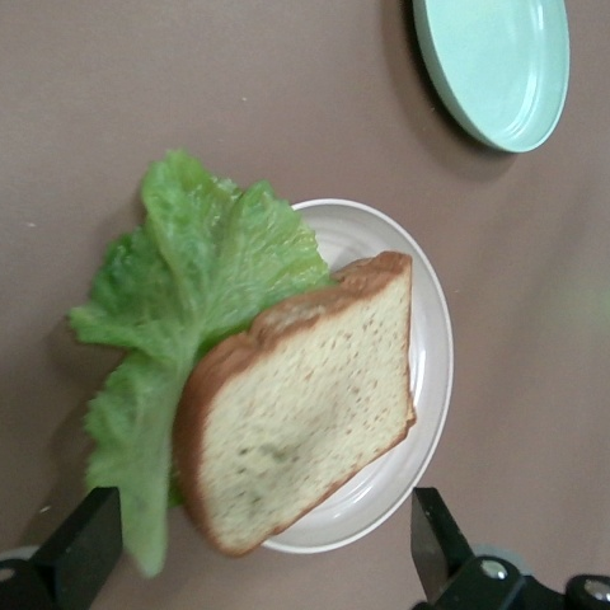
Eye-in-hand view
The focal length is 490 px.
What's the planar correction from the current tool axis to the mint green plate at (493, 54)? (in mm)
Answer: 168 millimeters to the right, 250 millimeters up
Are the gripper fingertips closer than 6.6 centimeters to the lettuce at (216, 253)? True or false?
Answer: false
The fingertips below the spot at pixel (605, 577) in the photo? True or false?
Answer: false
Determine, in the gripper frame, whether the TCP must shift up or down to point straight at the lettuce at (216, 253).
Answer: up
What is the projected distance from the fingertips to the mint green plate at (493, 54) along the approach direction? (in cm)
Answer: 25.7 centimeters
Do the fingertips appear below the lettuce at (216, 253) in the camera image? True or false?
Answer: true
